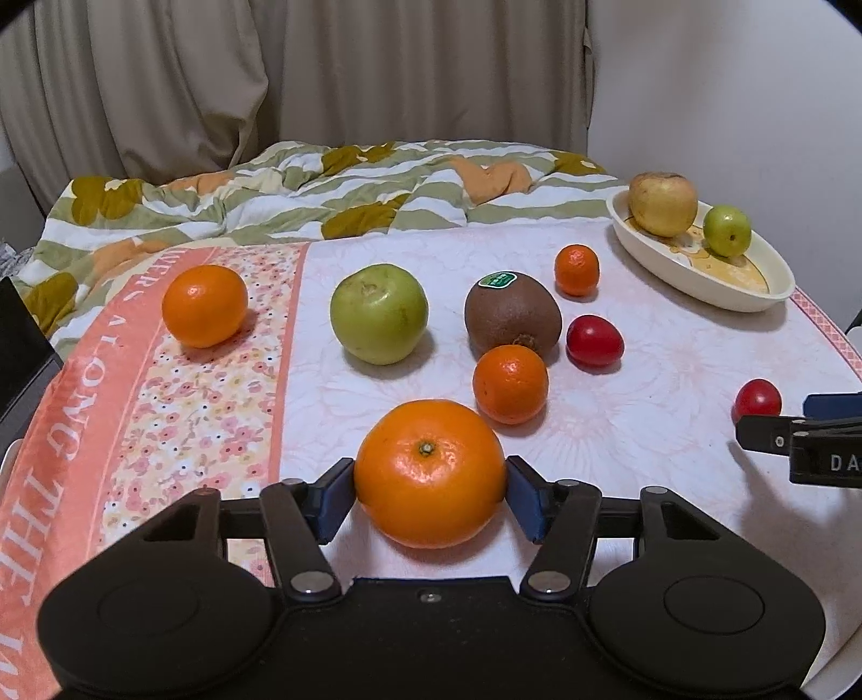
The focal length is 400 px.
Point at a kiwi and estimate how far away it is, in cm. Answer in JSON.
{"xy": [507, 307], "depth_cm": 20.6}
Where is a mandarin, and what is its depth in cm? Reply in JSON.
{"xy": [204, 305], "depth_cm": 21.9}
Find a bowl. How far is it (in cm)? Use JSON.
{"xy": [755, 280], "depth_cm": 29.3}
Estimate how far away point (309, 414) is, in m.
0.20
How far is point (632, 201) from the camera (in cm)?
33.0
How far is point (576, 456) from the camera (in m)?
0.18
